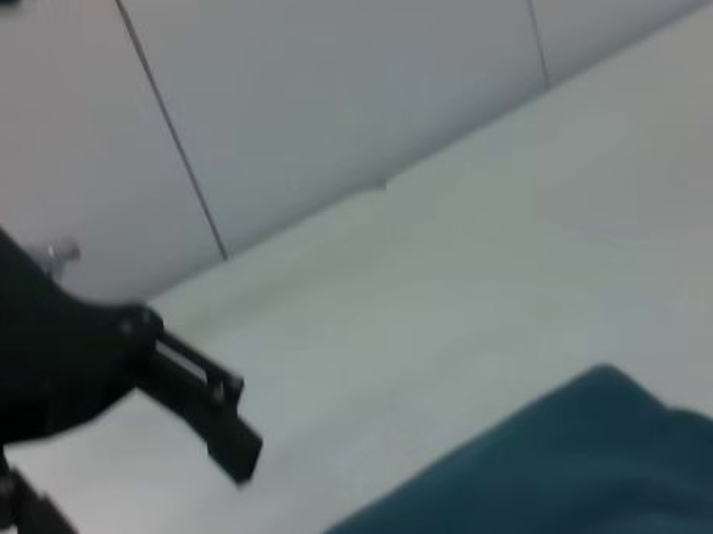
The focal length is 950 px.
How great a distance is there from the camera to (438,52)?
90.8 cm

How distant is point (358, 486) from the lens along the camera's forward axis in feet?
1.61

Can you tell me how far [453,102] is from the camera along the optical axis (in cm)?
92.9

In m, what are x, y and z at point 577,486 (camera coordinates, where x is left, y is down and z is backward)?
(-0.102, 0.101, -0.439)

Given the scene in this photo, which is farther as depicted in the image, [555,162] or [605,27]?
[605,27]

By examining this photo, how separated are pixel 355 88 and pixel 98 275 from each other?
0.943 feet

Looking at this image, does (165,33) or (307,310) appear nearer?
(307,310)

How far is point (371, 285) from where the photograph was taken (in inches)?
27.74

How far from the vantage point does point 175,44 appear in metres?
0.81

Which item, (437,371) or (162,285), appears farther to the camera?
(162,285)

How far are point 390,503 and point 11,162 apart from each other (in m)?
0.47

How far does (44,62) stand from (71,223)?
5.26 inches

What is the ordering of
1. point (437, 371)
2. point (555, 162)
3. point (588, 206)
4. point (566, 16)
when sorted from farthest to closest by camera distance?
point (566, 16)
point (555, 162)
point (588, 206)
point (437, 371)

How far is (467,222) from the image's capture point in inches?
29.42

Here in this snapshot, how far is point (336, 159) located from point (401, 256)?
0.632 ft

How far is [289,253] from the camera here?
81.3 centimetres

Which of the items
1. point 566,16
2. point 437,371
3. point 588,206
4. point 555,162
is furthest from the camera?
point 566,16

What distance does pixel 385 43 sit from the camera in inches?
34.76

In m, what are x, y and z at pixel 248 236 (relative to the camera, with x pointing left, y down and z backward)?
(0.099, -0.028, -0.876)

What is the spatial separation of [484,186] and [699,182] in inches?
7.13

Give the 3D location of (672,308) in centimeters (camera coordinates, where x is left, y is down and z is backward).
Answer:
(-18.0, 2.4, -54.5)

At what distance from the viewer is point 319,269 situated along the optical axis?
76.4 centimetres

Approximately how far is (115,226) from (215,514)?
381 millimetres
